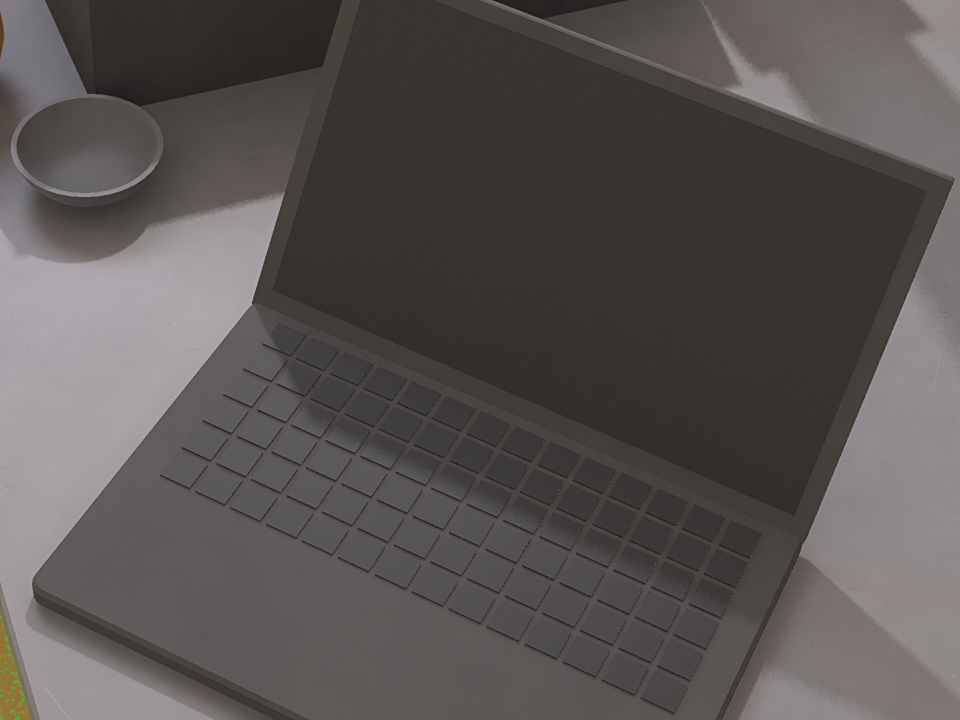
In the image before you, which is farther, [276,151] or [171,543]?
[276,151]

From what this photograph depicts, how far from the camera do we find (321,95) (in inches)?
37.94

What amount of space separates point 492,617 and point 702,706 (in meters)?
0.101

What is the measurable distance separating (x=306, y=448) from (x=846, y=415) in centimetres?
25.5

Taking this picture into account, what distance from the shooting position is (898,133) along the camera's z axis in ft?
3.762

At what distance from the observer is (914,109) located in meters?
1.162

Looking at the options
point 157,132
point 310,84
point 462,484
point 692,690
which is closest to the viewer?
point 692,690

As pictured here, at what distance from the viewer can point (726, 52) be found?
3.874 feet

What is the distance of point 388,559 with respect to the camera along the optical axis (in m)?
0.901

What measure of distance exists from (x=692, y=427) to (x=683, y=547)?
2.29 inches

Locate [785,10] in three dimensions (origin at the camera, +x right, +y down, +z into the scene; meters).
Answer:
(0.189, -0.216, 1.212)

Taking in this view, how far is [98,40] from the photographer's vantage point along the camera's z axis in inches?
41.60

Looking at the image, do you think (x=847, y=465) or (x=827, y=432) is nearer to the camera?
(x=827, y=432)

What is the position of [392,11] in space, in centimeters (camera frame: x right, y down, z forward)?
(-4.2, -16.7, 94.2)

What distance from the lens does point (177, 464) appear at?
0.926m

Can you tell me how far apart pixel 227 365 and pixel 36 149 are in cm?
18.5

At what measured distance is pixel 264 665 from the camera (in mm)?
860
